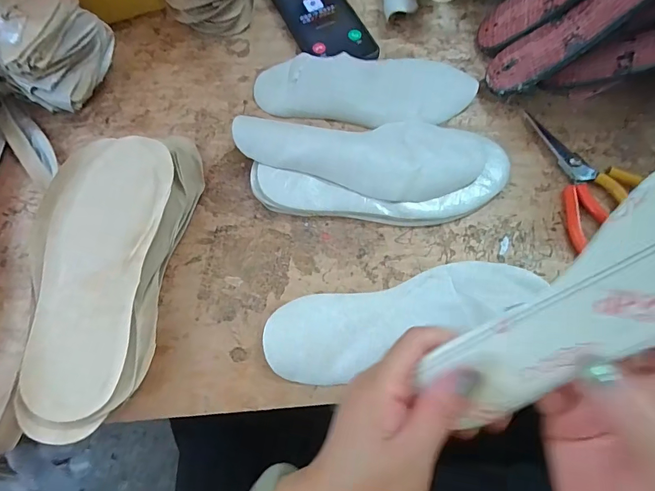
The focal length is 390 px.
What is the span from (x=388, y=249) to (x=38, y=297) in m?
0.298

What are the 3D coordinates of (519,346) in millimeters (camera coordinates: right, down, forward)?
(102, 53, 208)

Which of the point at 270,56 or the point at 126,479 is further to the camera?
the point at 126,479

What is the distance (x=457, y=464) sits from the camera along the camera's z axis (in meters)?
0.494

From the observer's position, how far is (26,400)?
0.290 metres

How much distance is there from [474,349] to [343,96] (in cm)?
30.7

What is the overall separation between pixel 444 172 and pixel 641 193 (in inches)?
7.69

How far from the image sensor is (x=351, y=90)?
0.421 m

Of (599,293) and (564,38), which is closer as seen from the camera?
(599,293)

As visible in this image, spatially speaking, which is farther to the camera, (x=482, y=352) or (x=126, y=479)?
(x=126, y=479)

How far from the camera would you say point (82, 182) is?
35.9 centimetres

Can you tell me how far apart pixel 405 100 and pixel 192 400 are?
1.165ft

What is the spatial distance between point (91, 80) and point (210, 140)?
0.139 m

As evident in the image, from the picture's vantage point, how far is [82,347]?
0.983 ft

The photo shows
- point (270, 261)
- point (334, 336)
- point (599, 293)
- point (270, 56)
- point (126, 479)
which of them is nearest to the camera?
point (599, 293)

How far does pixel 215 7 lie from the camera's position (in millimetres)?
436

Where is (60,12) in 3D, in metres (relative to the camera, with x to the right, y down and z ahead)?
(-0.259, -0.226, 0.379)

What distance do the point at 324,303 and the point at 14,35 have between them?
0.381 m

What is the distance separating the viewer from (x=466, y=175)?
14.73 inches

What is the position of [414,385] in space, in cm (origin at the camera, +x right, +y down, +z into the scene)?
(4.9, 7.8, 21.7)

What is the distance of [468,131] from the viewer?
0.402 meters

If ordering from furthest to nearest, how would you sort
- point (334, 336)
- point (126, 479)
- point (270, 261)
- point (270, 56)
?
point (126, 479) > point (270, 56) > point (270, 261) > point (334, 336)

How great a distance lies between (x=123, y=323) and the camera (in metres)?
0.305
